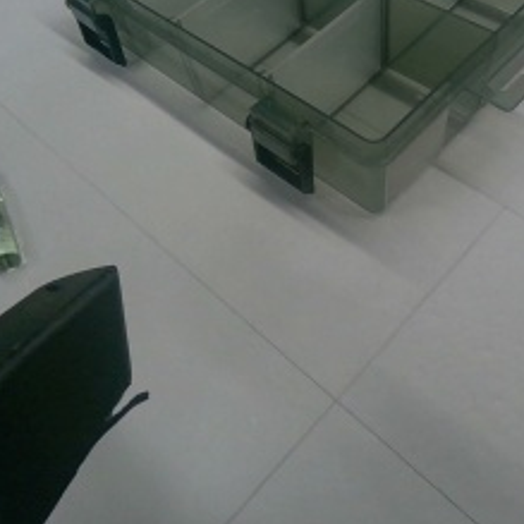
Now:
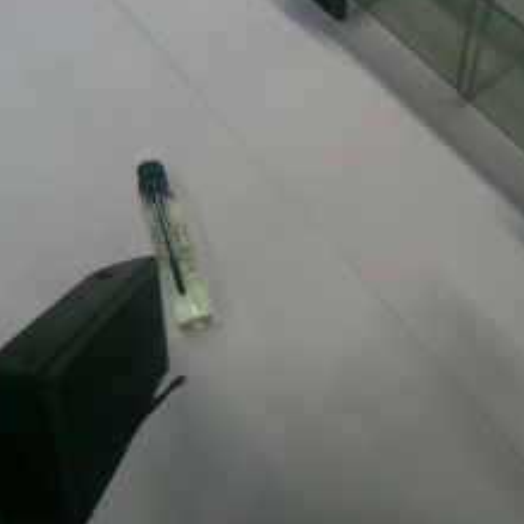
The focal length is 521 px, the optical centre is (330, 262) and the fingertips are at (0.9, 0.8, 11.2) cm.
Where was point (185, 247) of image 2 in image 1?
out of view
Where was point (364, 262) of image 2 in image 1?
[134, 209]
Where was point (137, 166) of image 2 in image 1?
out of view
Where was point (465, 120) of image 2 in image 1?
[206, 115]
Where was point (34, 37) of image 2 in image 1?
out of view
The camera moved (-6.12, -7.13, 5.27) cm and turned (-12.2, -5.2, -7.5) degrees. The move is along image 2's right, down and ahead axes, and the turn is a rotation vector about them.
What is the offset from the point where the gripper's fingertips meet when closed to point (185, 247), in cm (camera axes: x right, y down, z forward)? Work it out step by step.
Match in image 1: out of view, so can't triangulate
Depth by eye ≈ 14.7 cm
Right of the camera = (x − centre x) × depth ÷ focal length = (185 − 330) × 14.7 ÷ 521 = -4.1 cm
Down from the camera = (y − centre y) × depth ÷ focal length = (247 − 262) × 14.7 ÷ 521 = -0.4 cm
Offset = (right, down, depth) − fingertips = (-4.1, -0.4, 14.7) − (0.9, 0.8, 11.2) = (-5.0, -1.2, 3.5) cm
Would closing now pinch that exact spot? no
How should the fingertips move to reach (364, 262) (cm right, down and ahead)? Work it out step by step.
Match in image 1: (134, 209)
Lens distortion: small
With the camera's turn undone = (134, 209) rotated by (12.2, 5.2, 7.5) degrees = (194, 73)
Disparity in y = 73 − 262 = -189 px
Pixels from centre = 73 − 262 = -189 px
Depth = (focal length × move down − pixels from centre × move ahead) ÷ disparity = (521 × (-7.13) − (-189) × 5.27) ÷ (-189) = (-3714.73 − (-996.03)) ÷ (-189) = -2718.7 ÷ (-189) = 14.4 cm
Right of the camera = (x − centre x) × depth ÷ focal length = (364 − 330) × 14.4 ÷ 521 = 0.9 cm
Down from the camera = (y − centre y) × depth ÷ focal length = (262 − 262) × 14.4 ÷ 521 = 0.0 cm
Offset = (right, down, depth) − fingertips = (0.9, 0.0, 14.4) − (0.9, 0.8, 11.2) = (0.0, -0.8, 3.2) cm
Would closing now pinch that exact spot? no
